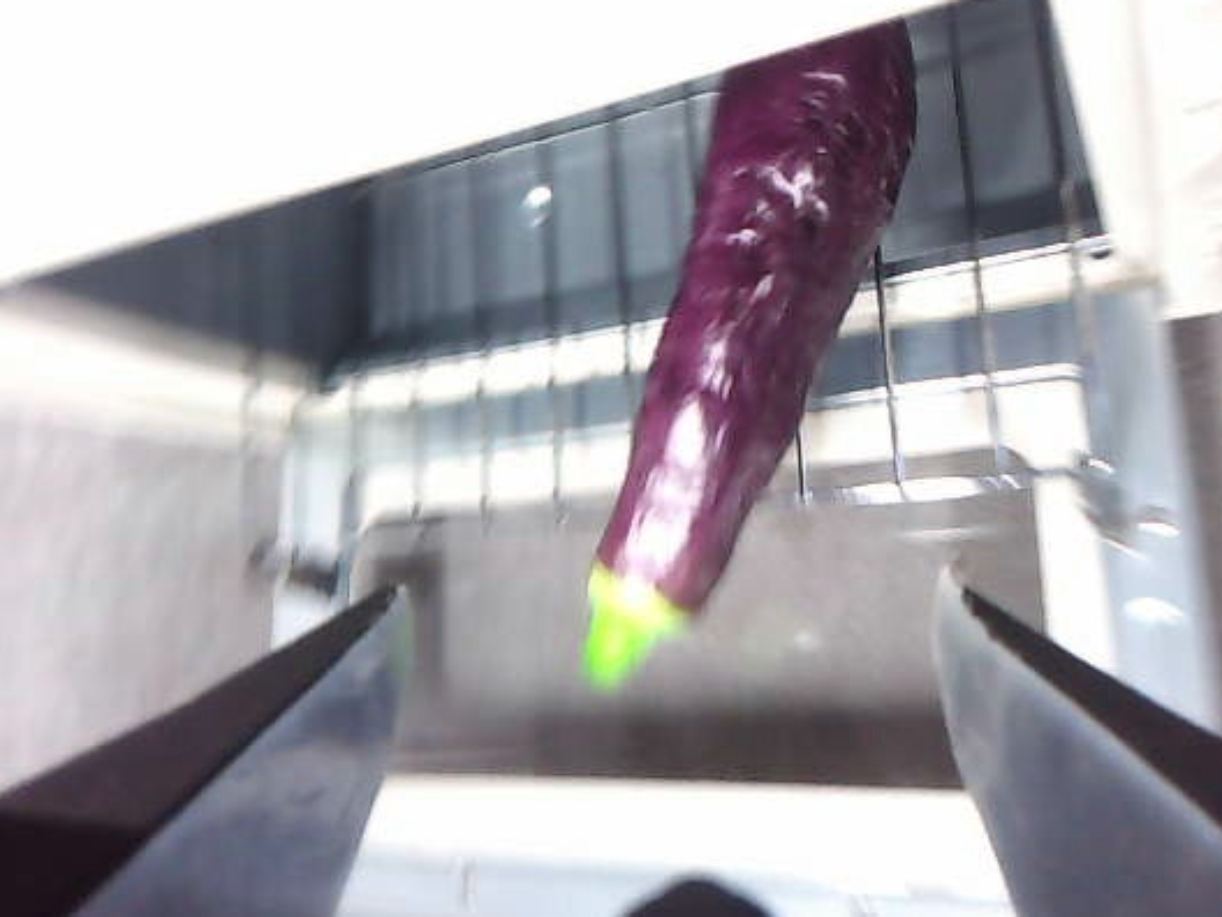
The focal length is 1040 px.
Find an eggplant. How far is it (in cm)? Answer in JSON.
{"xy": [751, 329], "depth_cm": 22.2}
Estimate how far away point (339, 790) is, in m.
0.107
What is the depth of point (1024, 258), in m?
0.262
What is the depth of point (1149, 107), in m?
0.157
